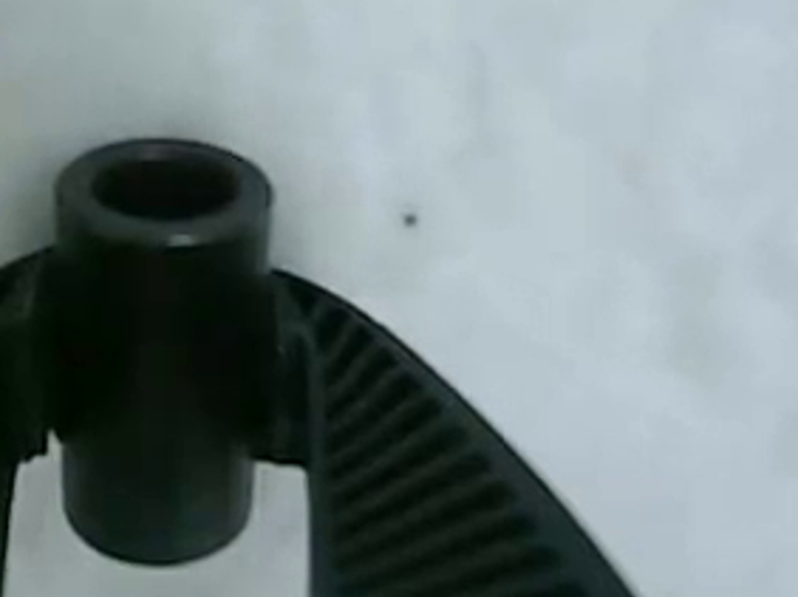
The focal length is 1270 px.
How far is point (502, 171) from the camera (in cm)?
11.6
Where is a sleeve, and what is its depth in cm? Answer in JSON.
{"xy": [162, 363], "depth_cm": 11.4}
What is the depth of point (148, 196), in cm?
11.7
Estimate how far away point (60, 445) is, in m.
0.126
